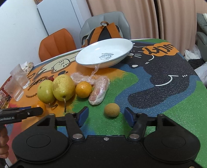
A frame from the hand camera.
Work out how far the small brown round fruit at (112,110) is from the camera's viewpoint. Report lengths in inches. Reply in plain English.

Measured from the camera, the small brown round fruit at (112,110) is 6.4 in away.

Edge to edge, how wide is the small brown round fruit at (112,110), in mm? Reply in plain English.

The width of the small brown round fruit at (112,110) is 29 mm.

